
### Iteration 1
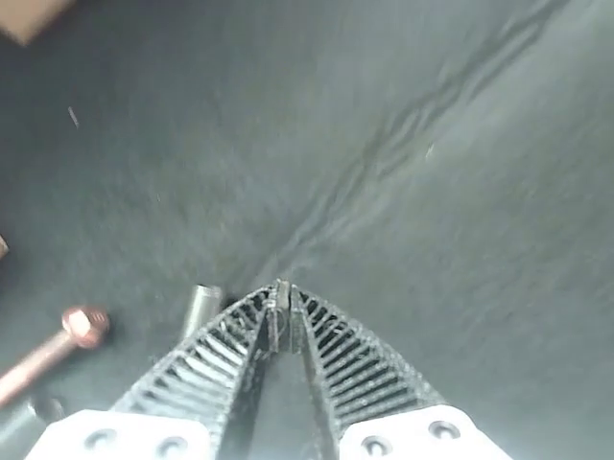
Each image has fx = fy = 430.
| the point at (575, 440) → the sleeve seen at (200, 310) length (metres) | 0.15 |

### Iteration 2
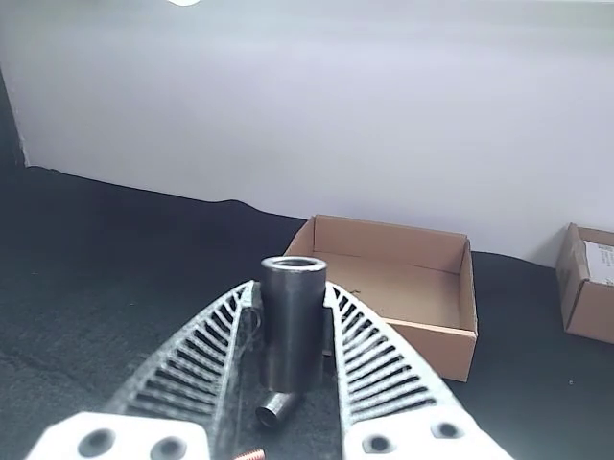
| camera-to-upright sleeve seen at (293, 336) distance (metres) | 0.12 |
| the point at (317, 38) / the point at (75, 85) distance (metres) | 0.33 |
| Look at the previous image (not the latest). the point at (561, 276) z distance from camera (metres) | 0.17 |

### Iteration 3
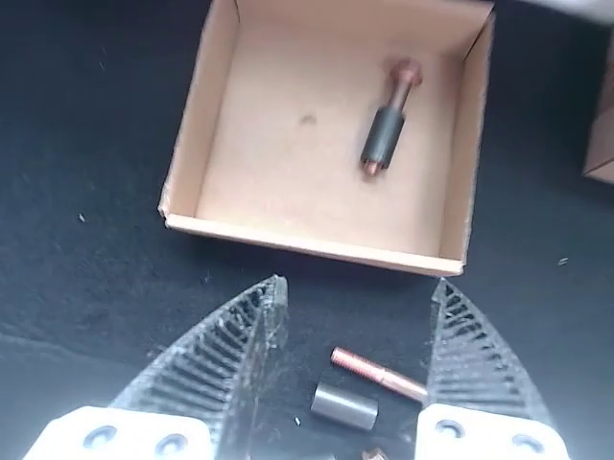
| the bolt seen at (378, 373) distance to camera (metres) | 0.25 |

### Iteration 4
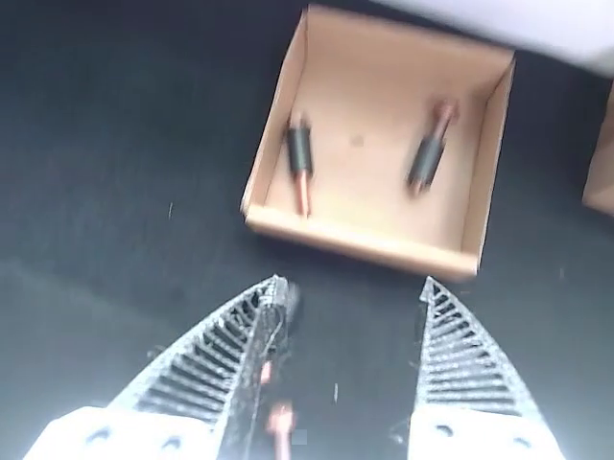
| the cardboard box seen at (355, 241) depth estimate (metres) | 0.29 |

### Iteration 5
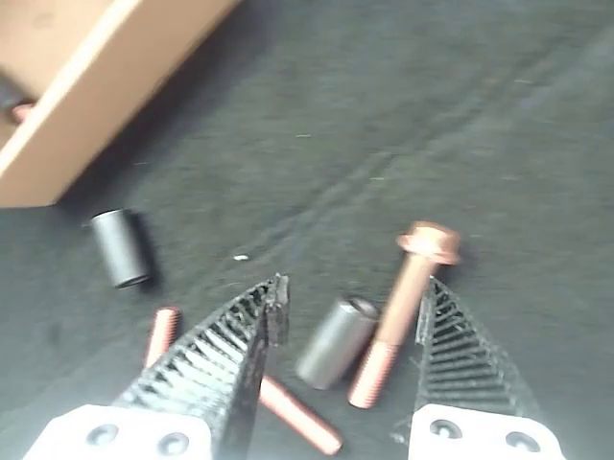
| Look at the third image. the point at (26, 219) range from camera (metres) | 0.27 |
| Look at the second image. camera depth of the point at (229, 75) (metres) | 0.49 |
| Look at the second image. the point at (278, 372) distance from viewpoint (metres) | 0.12 |
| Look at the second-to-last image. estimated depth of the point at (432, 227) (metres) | 0.33 |
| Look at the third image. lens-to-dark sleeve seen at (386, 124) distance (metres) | 0.27 |
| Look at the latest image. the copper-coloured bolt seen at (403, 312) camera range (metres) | 0.16 |
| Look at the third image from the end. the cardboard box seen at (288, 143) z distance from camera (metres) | 0.28 |
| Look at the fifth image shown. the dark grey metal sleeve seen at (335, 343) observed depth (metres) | 0.17 |
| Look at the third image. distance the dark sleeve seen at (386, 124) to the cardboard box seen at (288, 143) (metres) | 0.06 |
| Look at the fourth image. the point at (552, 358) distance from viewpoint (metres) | 0.30 |
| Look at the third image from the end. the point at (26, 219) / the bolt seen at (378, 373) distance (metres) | 0.23 |
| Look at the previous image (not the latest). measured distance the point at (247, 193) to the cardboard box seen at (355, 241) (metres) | 0.08 |
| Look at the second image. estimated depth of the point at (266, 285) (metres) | 0.12 |
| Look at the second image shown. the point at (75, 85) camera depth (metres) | 0.56 |
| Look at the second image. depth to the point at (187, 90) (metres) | 0.51 |
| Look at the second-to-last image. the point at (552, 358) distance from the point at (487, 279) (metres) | 0.07 |
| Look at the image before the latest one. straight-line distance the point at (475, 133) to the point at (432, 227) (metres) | 0.08 |
